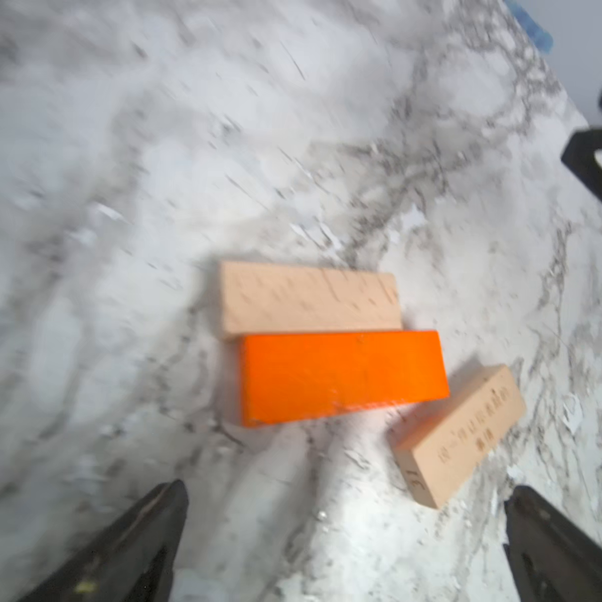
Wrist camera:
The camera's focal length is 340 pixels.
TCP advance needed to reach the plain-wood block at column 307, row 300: 2 inches.
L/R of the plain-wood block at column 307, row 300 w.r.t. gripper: Left.
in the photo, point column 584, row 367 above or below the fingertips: Above.
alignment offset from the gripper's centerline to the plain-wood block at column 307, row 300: 1 inch to the left and 1 inch up.
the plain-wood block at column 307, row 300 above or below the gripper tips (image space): Above.
